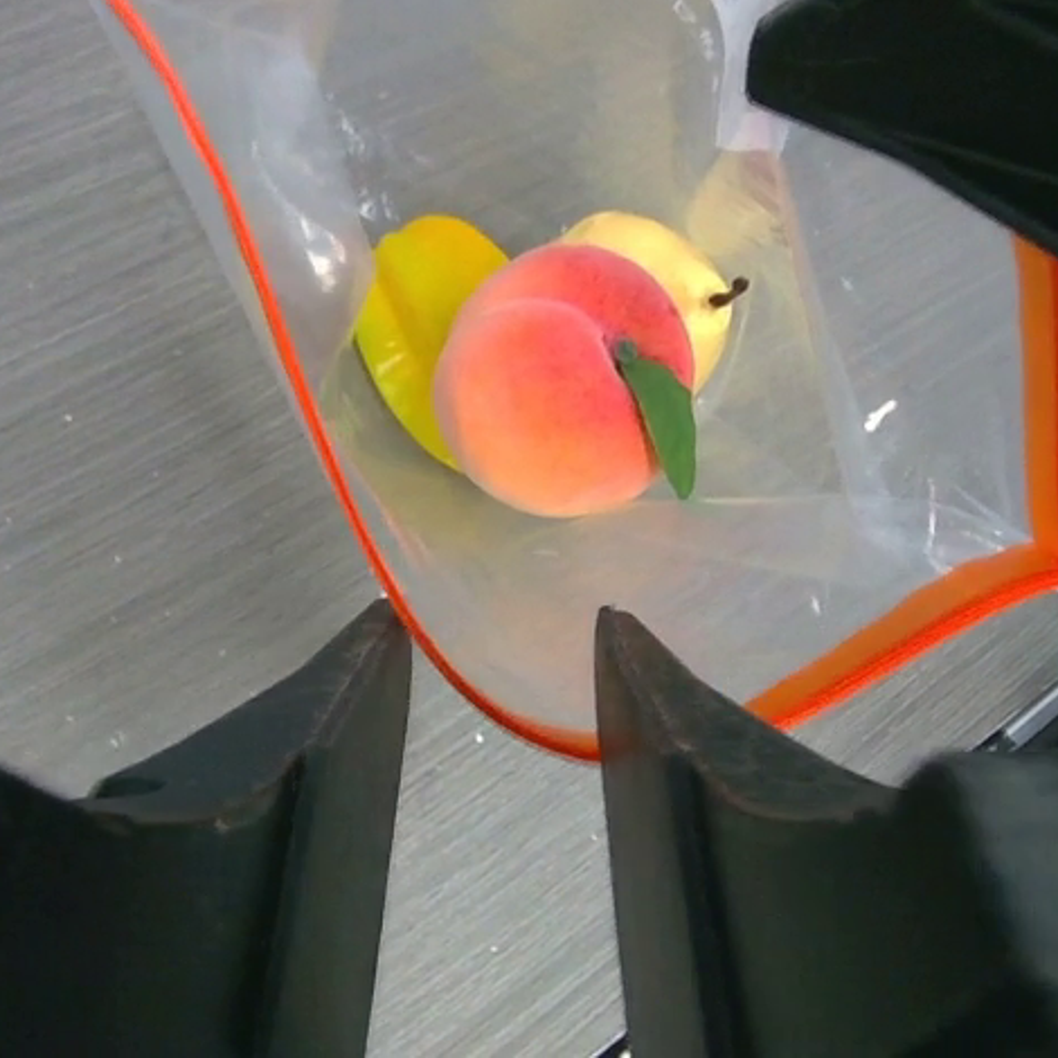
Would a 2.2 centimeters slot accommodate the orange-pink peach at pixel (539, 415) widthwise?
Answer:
Nope
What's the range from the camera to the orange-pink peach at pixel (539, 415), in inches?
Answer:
9.4 inches
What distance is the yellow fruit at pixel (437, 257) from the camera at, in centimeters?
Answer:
28.1 centimeters
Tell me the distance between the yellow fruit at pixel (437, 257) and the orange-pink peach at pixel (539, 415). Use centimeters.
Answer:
7.6 centimeters
